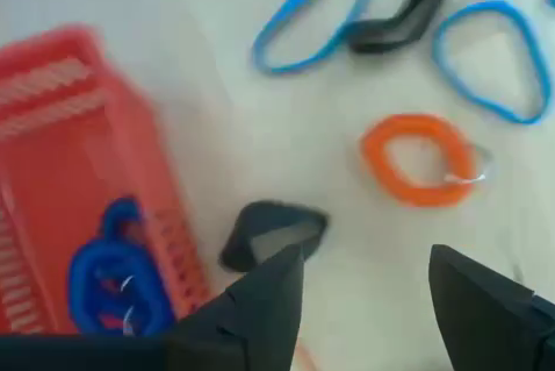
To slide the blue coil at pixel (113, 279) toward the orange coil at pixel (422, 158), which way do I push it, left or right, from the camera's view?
right
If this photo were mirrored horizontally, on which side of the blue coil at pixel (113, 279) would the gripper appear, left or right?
left
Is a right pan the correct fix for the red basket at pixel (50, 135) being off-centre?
no
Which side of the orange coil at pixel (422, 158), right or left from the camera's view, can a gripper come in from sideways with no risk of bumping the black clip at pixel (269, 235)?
right
